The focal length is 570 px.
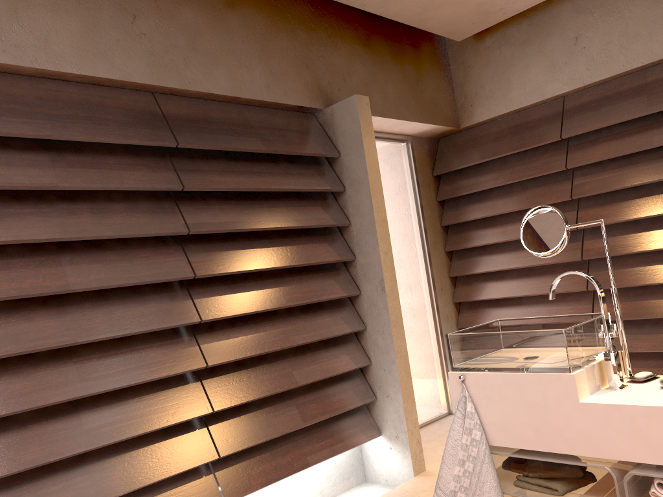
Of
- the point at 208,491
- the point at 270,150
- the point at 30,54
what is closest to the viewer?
the point at 30,54

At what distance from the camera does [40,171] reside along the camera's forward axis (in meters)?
2.08

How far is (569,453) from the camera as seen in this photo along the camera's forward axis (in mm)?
1624

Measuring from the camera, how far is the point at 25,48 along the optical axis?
215cm

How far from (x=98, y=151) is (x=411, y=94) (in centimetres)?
219

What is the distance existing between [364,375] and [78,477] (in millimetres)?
1528

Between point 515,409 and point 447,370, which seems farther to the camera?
point 447,370

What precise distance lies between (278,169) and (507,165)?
69.9 inches

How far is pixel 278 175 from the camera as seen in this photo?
9.40 feet

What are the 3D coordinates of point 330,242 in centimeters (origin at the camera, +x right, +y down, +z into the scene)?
(-1, -3, 306)

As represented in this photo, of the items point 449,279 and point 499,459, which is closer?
point 499,459

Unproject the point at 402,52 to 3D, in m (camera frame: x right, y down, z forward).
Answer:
(0.47, -1.30, 3.80)

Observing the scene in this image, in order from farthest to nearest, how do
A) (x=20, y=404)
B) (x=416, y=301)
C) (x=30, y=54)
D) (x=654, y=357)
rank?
(x=416, y=301)
(x=654, y=357)
(x=30, y=54)
(x=20, y=404)

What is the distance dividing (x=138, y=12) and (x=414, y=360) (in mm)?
2644

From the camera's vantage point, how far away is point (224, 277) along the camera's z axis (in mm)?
2629

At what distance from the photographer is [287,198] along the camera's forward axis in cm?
295

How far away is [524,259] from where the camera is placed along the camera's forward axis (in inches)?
150

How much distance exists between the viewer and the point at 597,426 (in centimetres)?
156

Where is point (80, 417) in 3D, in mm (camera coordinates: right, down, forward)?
(-909, 614, 2081)

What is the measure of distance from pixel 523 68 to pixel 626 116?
781 mm

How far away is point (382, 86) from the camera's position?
11.8 feet

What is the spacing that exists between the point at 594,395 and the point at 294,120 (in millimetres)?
2073

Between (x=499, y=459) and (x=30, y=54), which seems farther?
(x=30, y=54)
